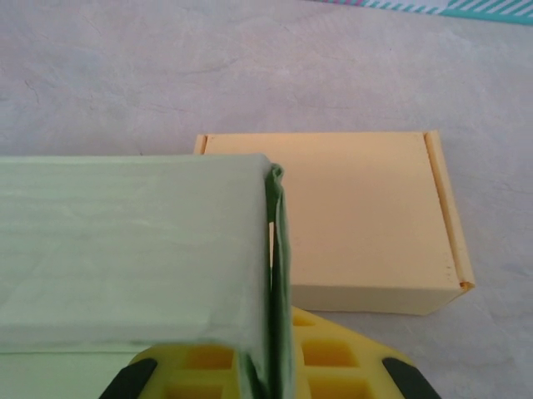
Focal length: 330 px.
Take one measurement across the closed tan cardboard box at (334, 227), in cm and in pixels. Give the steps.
Actual size ≈ 10.8 cm
Edges: (333, 133), (335, 311)
Size in the image = √((335 − 333)² + (311 − 133)²) = 178 px
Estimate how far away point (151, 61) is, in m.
0.342
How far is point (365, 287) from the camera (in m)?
0.158
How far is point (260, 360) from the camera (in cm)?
6.4
